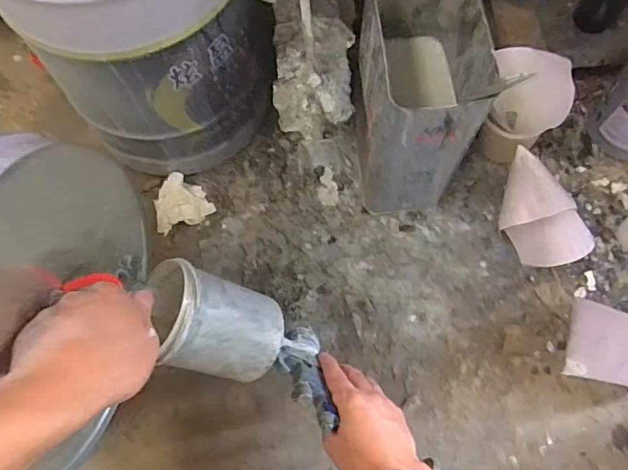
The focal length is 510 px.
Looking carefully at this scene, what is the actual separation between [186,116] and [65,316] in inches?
13.60

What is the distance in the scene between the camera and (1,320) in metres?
0.318

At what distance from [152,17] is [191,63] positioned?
0.077 m

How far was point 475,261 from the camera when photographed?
0.673 m

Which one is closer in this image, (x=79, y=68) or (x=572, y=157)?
(x=79, y=68)

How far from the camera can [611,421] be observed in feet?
1.955

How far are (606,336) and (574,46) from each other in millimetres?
401

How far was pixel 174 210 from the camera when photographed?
687 mm

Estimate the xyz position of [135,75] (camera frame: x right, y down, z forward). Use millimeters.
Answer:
(-184, -164, 539)

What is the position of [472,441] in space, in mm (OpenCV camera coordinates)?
(188, 245, 599)

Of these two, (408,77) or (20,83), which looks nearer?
(408,77)

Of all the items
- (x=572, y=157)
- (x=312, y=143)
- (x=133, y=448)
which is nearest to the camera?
(x=312, y=143)

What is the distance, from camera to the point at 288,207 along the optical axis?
2.317 ft

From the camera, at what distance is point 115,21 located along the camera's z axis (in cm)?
47.5

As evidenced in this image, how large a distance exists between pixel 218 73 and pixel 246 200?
0.184 metres

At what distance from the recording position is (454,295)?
0.657 metres

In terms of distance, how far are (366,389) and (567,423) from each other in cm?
27.7

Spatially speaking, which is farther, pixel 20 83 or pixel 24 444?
pixel 20 83

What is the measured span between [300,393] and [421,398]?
0.195m

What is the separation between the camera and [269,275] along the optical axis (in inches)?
26.58

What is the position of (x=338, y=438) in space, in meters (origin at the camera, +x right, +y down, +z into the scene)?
(0.023, 0.191, 0.476)

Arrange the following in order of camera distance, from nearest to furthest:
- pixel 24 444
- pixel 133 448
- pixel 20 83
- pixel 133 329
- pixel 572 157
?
pixel 24 444 → pixel 133 329 → pixel 133 448 → pixel 572 157 → pixel 20 83

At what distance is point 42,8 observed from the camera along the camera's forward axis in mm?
457
